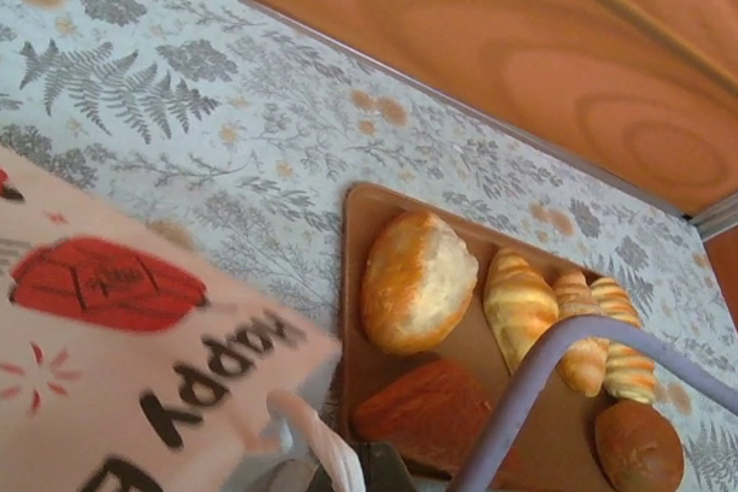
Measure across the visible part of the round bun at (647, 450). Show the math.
Actual size ≈ 8.0 cm
Edge pixels: (597, 450), (682, 450)
Size in pixels = 682 - 597 = 85 px
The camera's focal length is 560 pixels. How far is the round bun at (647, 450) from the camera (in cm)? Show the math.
Distance from the camera = focal length * actual size / size in pixels = 560 * 8.0 / 85 = 52.7 cm
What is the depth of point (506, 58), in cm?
69.5
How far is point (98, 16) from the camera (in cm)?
47.3
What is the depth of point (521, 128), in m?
0.793
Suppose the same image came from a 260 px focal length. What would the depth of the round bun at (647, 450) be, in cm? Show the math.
Distance from the camera = focal length * actual size / size in pixels = 260 * 8.0 / 85 = 24.5 cm
